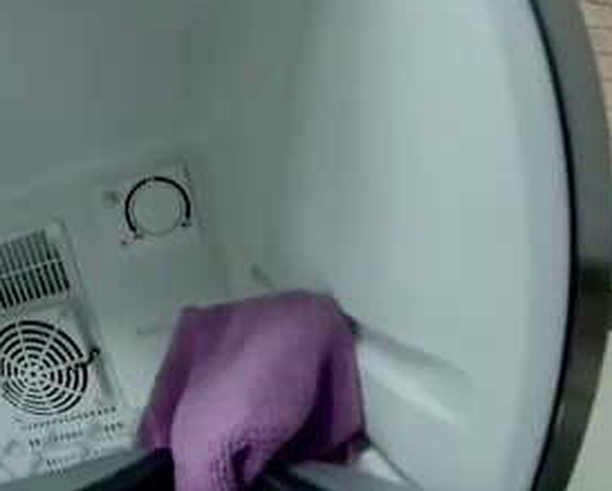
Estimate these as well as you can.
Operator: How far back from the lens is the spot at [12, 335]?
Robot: 6.7 in from the camera.
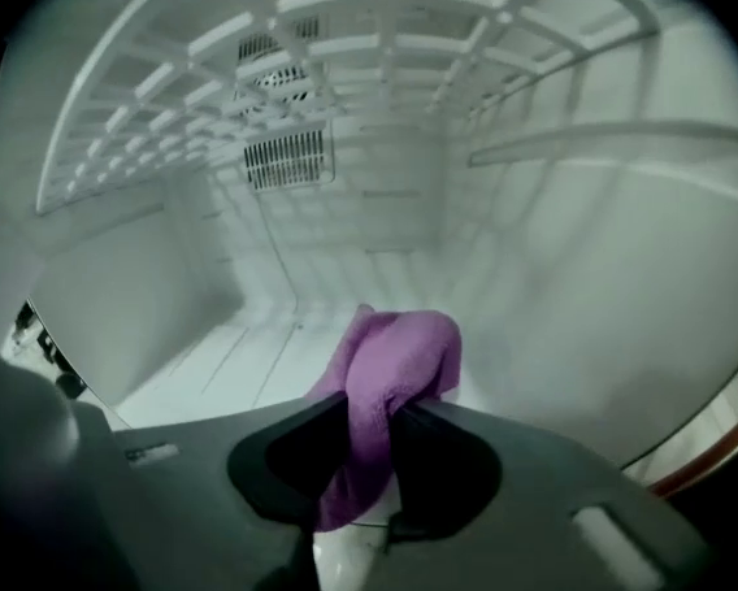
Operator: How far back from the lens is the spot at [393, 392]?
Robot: 3.2 in from the camera.
